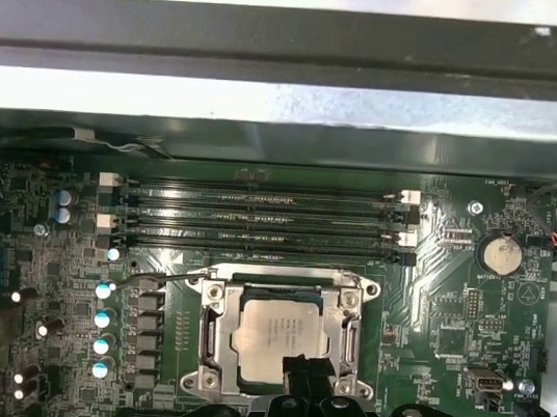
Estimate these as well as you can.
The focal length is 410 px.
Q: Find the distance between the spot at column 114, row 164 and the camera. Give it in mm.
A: It's roughly 221 mm from the lens.
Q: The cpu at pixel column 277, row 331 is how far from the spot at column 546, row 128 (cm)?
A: approx 16.9 cm
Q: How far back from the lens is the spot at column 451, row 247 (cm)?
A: 22.0 cm or so.
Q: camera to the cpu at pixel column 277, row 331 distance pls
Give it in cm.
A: I'd estimate 21.2 cm.
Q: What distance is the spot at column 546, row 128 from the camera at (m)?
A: 0.070 m, roughly.
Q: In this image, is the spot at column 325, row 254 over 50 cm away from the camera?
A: no
